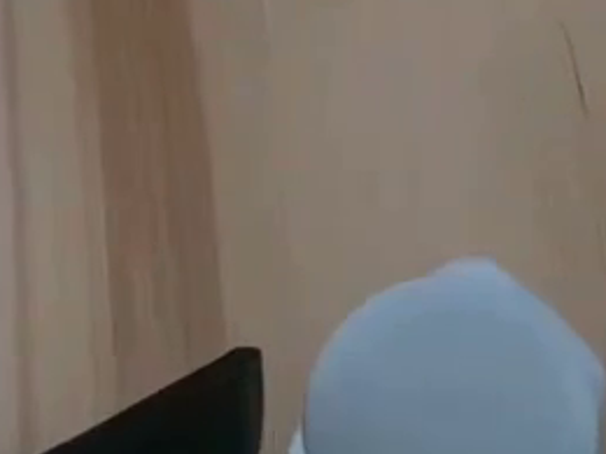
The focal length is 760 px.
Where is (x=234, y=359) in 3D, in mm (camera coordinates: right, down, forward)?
(-9, 18, 104)

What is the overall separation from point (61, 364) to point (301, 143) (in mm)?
81

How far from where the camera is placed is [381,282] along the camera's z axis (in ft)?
0.609

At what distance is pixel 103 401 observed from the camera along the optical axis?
192 mm

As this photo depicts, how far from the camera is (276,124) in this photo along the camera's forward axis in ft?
0.658

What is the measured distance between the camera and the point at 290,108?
20.1cm

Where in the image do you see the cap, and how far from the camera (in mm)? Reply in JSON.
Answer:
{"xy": [451, 424], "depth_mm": 102}

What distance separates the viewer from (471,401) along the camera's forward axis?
0.102 meters

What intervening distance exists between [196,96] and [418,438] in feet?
0.425

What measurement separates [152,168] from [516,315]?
0.409ft

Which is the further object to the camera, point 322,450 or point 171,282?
point 171,282

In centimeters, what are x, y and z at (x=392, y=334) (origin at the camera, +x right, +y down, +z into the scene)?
(1.3, 1.5, 10.5)

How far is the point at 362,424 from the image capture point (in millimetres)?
104

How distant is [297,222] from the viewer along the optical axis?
7.61 inches

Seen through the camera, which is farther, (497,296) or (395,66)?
(395,66)

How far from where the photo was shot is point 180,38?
21.2cm

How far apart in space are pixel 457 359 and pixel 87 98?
0.143 m
